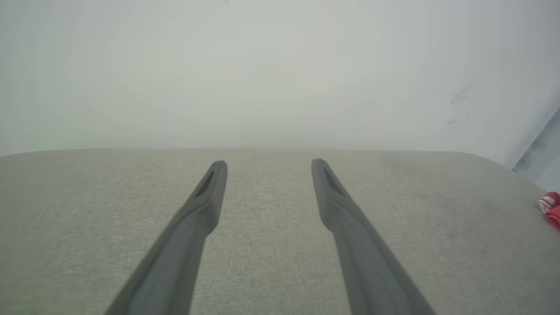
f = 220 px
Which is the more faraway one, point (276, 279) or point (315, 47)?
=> Point (315, 47) sits farther back.
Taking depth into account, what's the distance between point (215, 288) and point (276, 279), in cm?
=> It comes to 5 centimetres.
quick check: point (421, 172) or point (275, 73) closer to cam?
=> Should be point (421, 172).
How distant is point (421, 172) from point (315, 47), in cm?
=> Roughly 37 centimetres in a straight line.
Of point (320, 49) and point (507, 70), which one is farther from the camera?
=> Looks like point (507, 70).
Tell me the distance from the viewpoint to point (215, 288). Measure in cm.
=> Point (215, 288) sits about 19 centimetres away.
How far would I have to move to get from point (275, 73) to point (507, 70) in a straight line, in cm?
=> Best guess: 75 centimetres.
